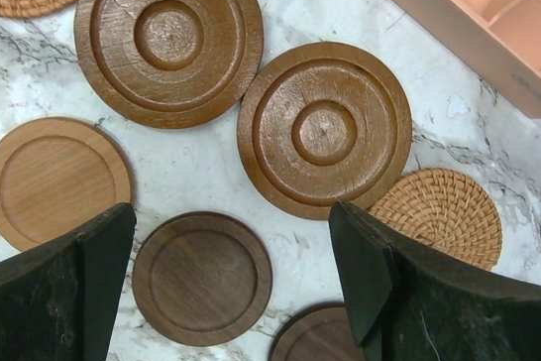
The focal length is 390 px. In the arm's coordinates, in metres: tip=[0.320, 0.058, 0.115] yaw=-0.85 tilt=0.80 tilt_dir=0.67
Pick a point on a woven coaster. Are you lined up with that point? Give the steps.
Woven coaster: at (438, 206)
Going straight down, the gripper lands at: (226, 178)
Gap right in the image ≈ 0.138 m
Gap up in the image ≈ -0.020 m
Image right, in the arm's axes = (cos(yaw), sin(yaw)) = (cos(-0.85), sin(-0.85)) = (0.660, -0.751)
Image up, in the arm's axes = (-sin(yaw), cos(yaw)) = (0.751, 0.660)
Move = gap right × image right + gap up × image up = 0.138 × (0.660, -0.751) + (-0.020) × (0.751, 0.660) = (0.076, -0.117) m
Goal = tip + move = (0.320, 0.058) + (0.076, -0.117) = (0.396, -0.059) m
Distance to move = √(0.076² + (-0.117)²) = 0.140 m
Lined up (within 0.02 m)? 0.140 ≥ 0.02, so no
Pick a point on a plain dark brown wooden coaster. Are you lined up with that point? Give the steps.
Plain dark brown wooden coaster: at (202, 269)
Going straight down, the gripper lands at: (226, 178)
Gap right in the image ≈ -0.015 m
Gap up in the image ≈ -0.058 m
Image right, in the arm's axes = (cos(yaw), sin(yaw)) = (cos(-0.85), sin(-0.85)) = (0.660, -0.751)
Image up, in the arm's axes = (-sin(yaw), cos(yaw)) = (0.751, 0.660)
Move = gap right × image right + gap up × image up = -0.015 × (0.660, -0.751) + (-0.058) × (0.751, 0.660) = (-0.053, -0.027) m
Goal = tip + move = (0.320, 0.058) + (-0.053, -0.027) = (0.267, 0.031) m
Distance to move = √((-0.053)² + (-0.027)²) = 0.059 m
Lined up (within 0.02 m)? 0.059 ≥ 0.02, so no
